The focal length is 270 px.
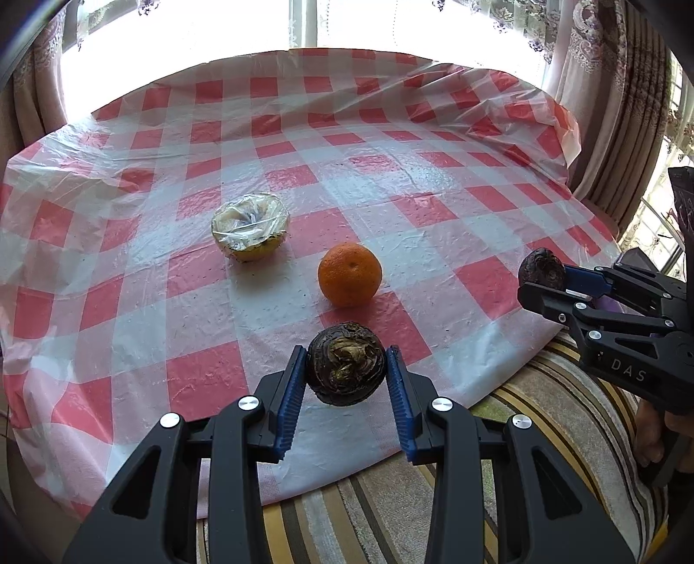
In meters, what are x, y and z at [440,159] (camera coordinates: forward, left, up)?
(0.358, -0.140, 0.196)

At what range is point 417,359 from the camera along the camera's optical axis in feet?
0.525

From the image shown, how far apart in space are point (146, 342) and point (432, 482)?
206mm

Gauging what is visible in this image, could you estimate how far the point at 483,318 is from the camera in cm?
17.9

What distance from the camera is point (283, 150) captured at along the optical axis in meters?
0.357

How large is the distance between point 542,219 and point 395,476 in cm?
34.4

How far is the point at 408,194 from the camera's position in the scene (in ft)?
0.918

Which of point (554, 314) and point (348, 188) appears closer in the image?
point (554, 314)

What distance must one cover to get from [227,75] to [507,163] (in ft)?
1.878

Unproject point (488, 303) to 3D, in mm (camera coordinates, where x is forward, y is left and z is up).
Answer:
(189, -109, -11)

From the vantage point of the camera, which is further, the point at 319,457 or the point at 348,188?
the point at 348,188

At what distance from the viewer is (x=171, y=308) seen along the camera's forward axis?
17.5cm

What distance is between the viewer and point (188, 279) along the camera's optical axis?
0.194 metres

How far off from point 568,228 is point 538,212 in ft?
0.185

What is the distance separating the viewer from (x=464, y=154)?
1.278 ft

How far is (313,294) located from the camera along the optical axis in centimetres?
18.9

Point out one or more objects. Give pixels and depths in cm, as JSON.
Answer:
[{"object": "checked cloth", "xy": [129, 329], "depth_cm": 16.0}, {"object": "wrapped half fruit", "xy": [250, 231], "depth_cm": 18.5}]

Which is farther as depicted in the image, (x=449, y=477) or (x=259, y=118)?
(x=259, y=118)
